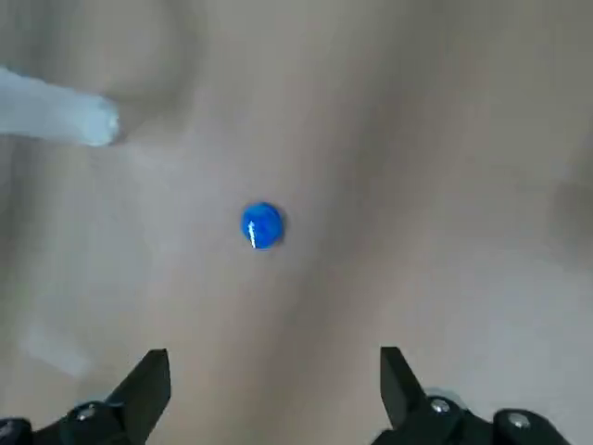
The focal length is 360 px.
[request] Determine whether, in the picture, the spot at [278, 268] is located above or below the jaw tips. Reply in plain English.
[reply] In the picture, the spot at [278, 268] is above the jaw tips.
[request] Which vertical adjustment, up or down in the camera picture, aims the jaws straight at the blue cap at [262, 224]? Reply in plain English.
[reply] In the picture, up.
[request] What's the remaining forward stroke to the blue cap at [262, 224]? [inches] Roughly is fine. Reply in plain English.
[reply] Something like 14 inches.
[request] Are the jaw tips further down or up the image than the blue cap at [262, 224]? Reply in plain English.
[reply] The jaw tips are further down in the image.
